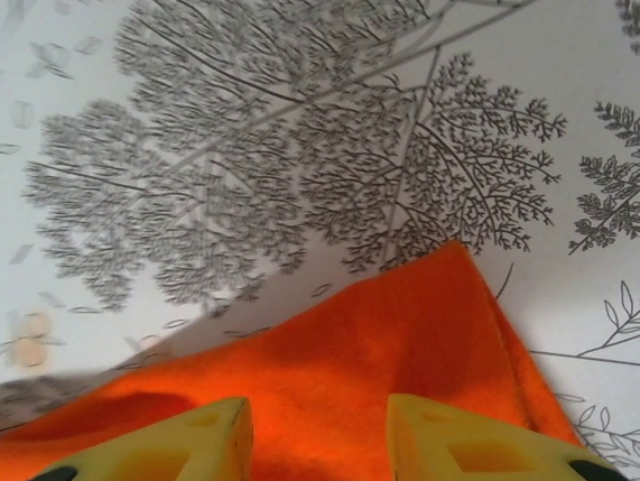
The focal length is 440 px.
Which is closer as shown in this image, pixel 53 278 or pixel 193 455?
pixel 193 455

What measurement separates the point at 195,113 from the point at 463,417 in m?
0.10

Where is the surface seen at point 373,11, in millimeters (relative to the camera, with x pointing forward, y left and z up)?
(102, -13, 53)

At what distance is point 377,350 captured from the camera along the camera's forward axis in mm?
109

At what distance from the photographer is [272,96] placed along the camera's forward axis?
11.0cm

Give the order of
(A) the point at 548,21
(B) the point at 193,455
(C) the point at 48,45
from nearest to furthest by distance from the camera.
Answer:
(B) the point at 193,455 < (A) the point at 548,21 < (C) the point at 48,45

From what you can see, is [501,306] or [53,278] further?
[53,278]

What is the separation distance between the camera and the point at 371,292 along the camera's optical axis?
4.32 inches

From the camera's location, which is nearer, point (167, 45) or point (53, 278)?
point (167, 45)

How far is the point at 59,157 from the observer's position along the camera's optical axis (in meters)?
0.12

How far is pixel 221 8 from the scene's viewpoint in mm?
108

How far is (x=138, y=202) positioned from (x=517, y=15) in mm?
106

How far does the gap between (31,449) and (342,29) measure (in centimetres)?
14.9

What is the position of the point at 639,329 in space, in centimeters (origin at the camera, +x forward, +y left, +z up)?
(10.5, -7.7, -2.1)

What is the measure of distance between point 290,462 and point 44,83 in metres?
0.13

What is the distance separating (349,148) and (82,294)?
0.09 metres

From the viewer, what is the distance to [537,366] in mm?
111

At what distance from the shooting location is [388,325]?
0.11m

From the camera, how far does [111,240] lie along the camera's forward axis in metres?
0.13

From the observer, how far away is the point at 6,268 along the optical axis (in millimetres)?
136

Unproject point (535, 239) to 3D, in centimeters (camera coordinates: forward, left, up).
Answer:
(10.6, -5.2, 0.0)

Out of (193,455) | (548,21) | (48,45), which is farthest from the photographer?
(48,45)

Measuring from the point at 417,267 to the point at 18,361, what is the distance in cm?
13.4
